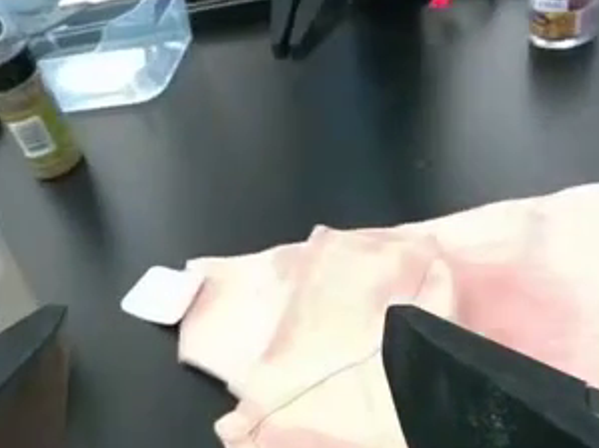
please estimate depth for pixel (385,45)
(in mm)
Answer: 528mm.
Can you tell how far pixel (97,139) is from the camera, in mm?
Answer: 520mm.
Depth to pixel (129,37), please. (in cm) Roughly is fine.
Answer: 51cm.
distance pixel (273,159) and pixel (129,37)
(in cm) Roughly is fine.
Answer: 17cm.
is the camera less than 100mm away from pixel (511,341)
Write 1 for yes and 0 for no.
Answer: 0
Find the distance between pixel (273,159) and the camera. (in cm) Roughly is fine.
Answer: 45cm.
